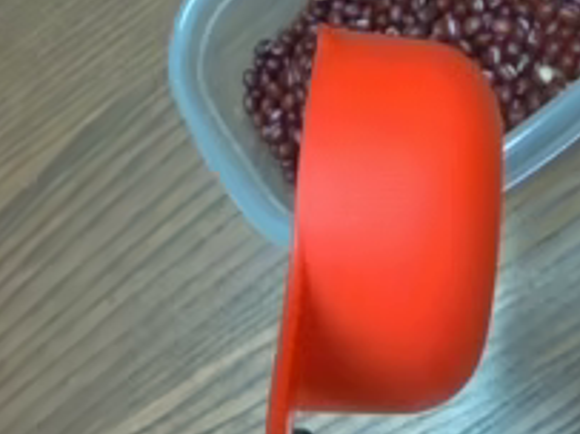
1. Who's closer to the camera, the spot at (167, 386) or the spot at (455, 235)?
spot at (455, 235)
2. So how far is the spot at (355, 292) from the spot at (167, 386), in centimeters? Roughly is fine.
27
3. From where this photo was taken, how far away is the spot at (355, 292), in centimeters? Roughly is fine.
12
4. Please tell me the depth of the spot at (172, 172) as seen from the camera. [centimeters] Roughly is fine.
39
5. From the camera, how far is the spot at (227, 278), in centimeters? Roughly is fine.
37
